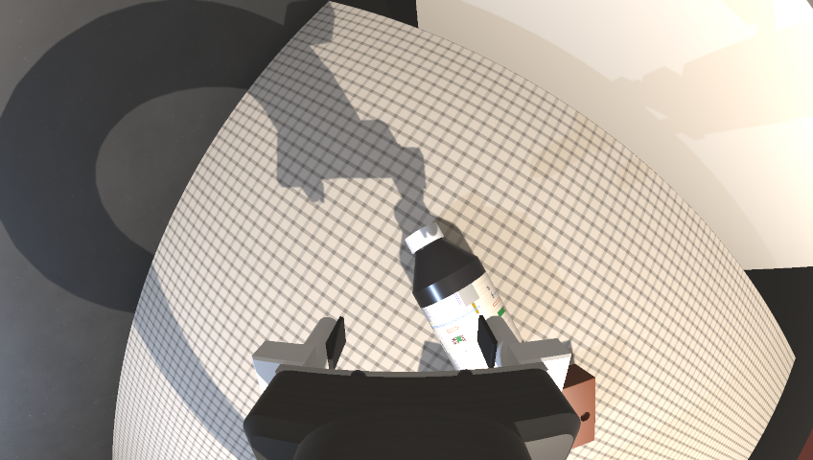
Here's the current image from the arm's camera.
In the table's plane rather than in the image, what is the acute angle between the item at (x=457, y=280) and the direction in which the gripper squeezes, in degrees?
61°.
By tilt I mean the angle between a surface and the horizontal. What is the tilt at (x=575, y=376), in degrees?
90°.
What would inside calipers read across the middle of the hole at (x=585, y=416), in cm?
1 cm.
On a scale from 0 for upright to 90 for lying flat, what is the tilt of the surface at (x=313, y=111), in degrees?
90°.
